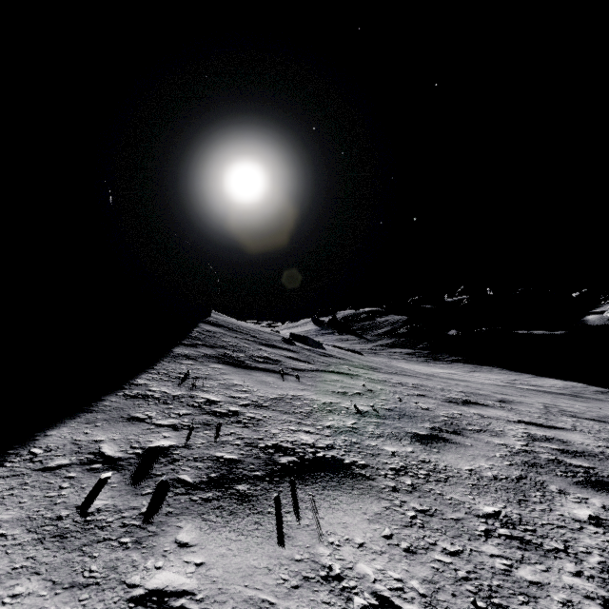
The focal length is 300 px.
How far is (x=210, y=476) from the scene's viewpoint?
1.49 metres

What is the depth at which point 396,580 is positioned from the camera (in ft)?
3.33

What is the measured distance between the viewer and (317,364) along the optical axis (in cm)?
658

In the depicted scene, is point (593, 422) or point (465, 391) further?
point (465, 391)

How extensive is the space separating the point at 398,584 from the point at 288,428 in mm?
1389

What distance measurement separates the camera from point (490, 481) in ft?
6.26

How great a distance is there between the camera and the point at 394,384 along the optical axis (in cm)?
540

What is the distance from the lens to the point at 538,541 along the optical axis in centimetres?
134

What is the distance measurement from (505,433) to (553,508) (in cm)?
170

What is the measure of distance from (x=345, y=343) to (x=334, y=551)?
42.8 meters

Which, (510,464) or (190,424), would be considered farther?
(510,464)

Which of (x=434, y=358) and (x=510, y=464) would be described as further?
(x=434, y=358)

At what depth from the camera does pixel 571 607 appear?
3.27ft

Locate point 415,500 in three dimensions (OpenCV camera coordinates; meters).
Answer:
(0.56, 1.00, 1.55)

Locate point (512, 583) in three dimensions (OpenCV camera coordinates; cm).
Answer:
(73, 98, 107)

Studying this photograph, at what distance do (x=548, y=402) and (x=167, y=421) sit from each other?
29.5 feet

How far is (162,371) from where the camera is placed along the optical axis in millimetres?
3553

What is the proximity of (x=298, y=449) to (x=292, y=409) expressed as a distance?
2.93 feet

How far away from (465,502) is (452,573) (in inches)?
24.4

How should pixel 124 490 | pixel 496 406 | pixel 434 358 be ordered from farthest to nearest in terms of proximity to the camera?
pixel 434 358, pixel 496 406, pixel 124 490

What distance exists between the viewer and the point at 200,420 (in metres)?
2.22

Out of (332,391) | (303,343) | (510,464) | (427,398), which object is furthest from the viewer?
(303,343)

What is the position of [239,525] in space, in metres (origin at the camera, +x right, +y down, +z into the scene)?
(-0.25, 0.85, 1.17)
